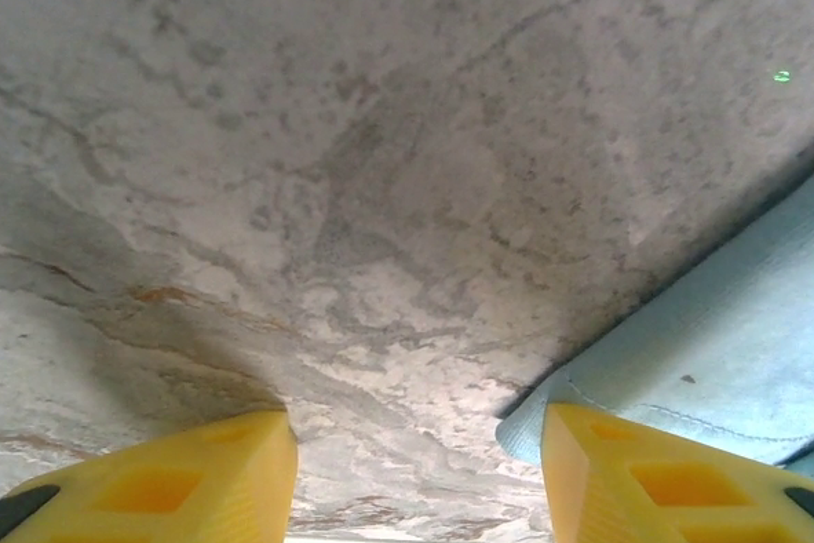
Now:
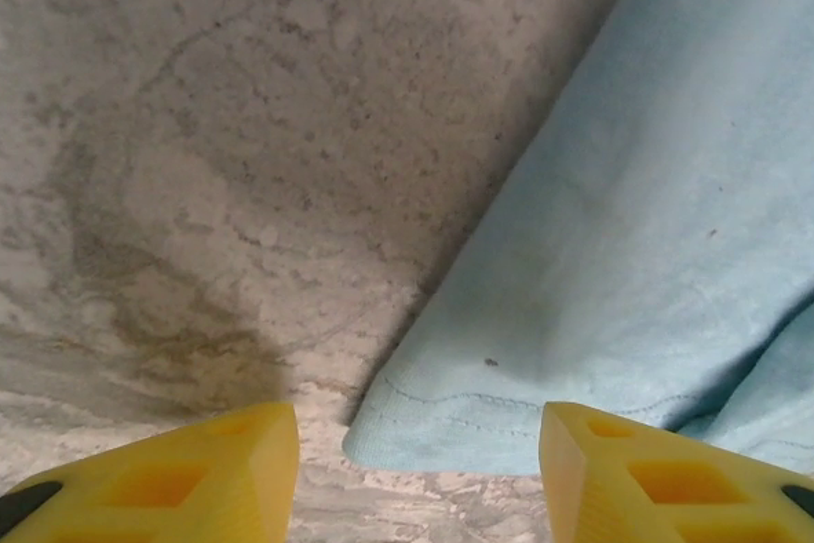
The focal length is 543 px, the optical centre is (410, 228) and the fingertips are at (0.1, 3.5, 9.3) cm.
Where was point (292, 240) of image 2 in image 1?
[542, 243]
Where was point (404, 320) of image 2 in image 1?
[608, 329]
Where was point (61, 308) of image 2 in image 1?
[284, 291]
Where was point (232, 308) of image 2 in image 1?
[450, 305]
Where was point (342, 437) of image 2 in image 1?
[494, 429]
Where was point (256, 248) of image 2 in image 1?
[503, 249]
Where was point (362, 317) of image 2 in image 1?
[572, 323]
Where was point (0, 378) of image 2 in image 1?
[202, 352]
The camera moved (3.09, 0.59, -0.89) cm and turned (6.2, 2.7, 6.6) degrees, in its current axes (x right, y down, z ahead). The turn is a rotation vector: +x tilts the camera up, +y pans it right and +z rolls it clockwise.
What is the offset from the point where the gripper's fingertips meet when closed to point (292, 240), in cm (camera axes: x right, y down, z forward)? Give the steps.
Match in image 1: (542, 243)
Lens distortion: small
Without the rotation = (542, 243) rotated by (-6.2, -2.7, -6.6) degrees = (520, 288)
Parallax in x = 520 - 292 = 228 px
Pixels from centre = 520 - 410 = 110 px
Depth = (focal length * move right - pixels from centre * move ahead) / parallax = (543 * 3.09 - 110 * (-0.89)) / 228 = (1677.87 - (-97.9)) / 228 = 1775.77 / 228 = 7.8 cm
Right of the camera = (x - centre x) * depth / focal length = (292 - 410) * 7.8 / 543 = -1.7 cm
Down from the camera = (y - centre y) * depth / focal length = (240 - 228) * 7.8 / 543 = 0.2 cm
From the fingertips = (right, down, depth) - fingertips = (-1.7, 0.2, 7.8) - (0.1, 3.5, 9.3) = (-1.8, -3.3, -1.5) cm
Between the fingers? no
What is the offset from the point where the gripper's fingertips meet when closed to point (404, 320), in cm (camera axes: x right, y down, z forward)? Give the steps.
Match in image 1: (608, 329)
Lens distortion: small
Without the rotation = (608, 329) rotated by (-6.2, -2.7, -6.6) degrees = (598, 366)
Parallax in x = 598 - 404 = 194 px
Pixels from centre = 598 - 410 = 188 px
Depth = (focal length * move right - pixels from centre * move ahead) / parallax = (543 * 3.09 - 188 * (-0.89)) / 194 = (1677.87 - (-167.32)) / 194 = 1845.19 / 194 = 9.5 cm
Right of the camera = (x - centre x) * depth / focal length = (404 - 410) * 9.5 / 543 = -0.1 cm
Down from the camera = (y - centre y) * depth / focal length = (320 - 228) * 9.5 / 543 = 1.6 cm
From the fingertips = (right, down, depth) - fingertips = (-0.1, 1.6, 9.5) - (0.1, 3.5, 9.3) = (-0.2, -1.9, 0.2) cm
Between the fingers? maybe
